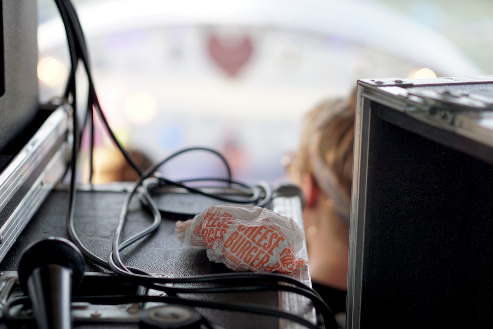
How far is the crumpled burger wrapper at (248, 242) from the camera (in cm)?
119.0
